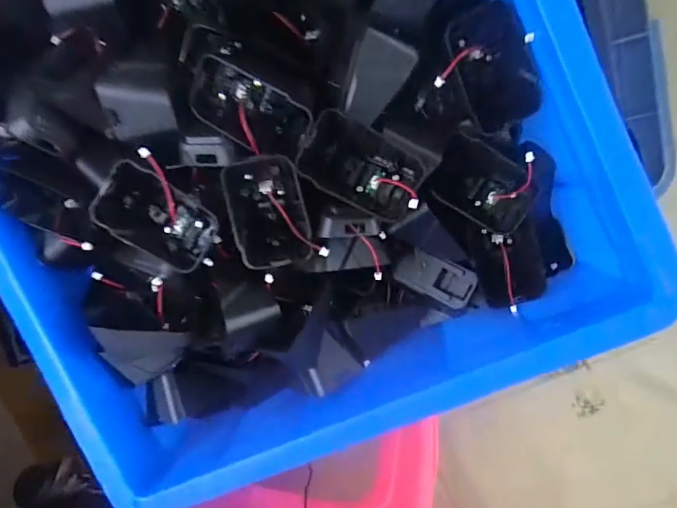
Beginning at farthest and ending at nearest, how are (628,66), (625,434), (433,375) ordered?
(625,434) > (628,66) > (433,375)

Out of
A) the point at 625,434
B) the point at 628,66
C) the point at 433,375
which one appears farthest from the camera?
the point at 625,434

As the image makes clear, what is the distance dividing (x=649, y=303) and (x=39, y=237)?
15.71 inches

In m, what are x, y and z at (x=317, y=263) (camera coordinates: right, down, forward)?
(-0.014, 0.006, 0.305)

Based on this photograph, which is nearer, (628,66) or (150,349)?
(150,349)

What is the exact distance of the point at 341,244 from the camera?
312 millimetres

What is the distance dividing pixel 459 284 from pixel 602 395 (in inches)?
27.00

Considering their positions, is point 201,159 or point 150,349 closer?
point 201,159

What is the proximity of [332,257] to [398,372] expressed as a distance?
0.330 ft

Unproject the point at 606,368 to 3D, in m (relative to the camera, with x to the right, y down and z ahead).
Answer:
(0.489, 0.209, 0.850)

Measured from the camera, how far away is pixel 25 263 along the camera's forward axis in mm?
322

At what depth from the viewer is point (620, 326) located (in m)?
0.273

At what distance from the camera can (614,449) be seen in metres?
0.861

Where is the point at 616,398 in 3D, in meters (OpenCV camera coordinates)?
(0.509, 0.263, 0.851)

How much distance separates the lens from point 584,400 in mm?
863

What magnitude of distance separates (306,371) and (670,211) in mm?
821

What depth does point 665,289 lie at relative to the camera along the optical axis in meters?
0.261

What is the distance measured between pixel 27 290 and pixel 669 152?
0.566m

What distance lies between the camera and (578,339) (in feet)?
0.922

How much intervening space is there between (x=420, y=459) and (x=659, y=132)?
0.449 metres

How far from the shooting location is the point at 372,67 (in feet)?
0.897

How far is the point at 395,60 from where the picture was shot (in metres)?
0.275

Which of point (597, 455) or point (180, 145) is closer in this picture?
point (180, 145)
